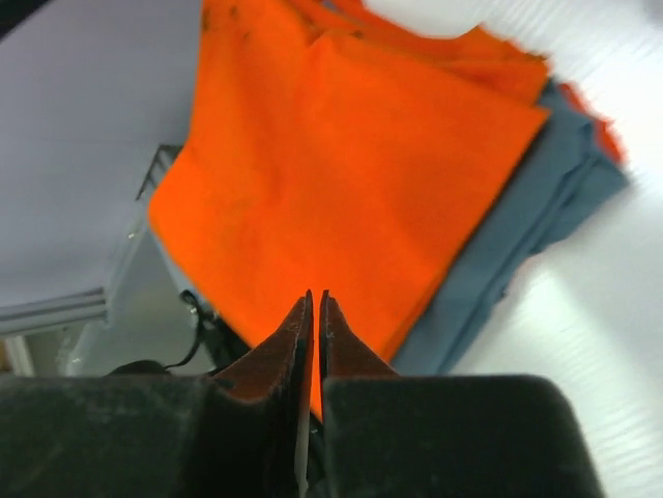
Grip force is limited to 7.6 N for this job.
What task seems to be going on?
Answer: The gripper seems to be handling or folding cloth on a pale surface.
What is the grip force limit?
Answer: The grip force limit is 7.6 N.
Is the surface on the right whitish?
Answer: Yes, it is.
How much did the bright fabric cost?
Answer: Can't tell from the photo.
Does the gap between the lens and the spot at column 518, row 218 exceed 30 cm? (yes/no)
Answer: no
